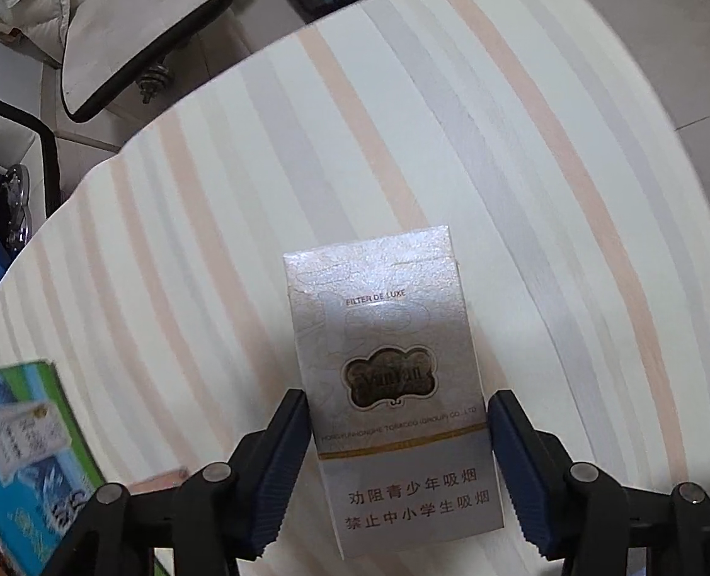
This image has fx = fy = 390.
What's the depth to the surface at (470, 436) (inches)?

~4.1 inches

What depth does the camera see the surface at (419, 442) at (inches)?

~4.1 inches

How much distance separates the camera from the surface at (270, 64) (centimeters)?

~18.3 centimeters

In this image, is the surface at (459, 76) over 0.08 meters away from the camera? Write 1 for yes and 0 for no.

1

